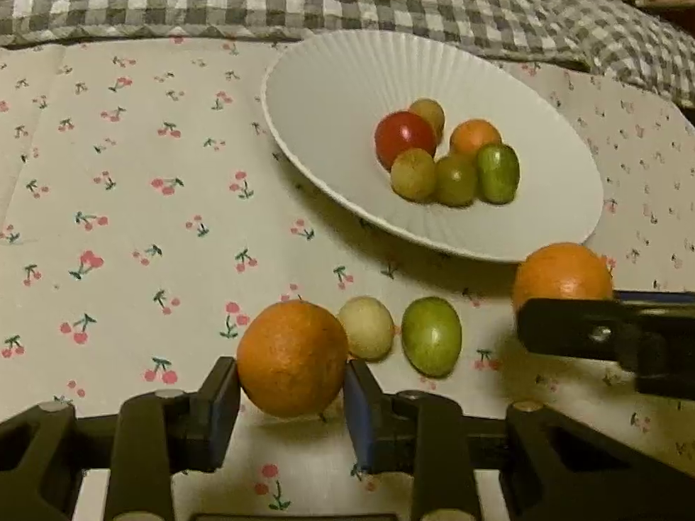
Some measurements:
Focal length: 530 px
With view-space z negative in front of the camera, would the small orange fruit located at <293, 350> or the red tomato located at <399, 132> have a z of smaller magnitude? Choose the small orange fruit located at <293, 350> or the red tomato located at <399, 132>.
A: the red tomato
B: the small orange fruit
B
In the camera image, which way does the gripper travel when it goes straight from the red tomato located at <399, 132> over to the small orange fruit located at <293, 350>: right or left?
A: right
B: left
B
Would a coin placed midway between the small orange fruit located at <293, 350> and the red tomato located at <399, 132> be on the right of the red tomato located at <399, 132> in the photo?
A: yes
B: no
B
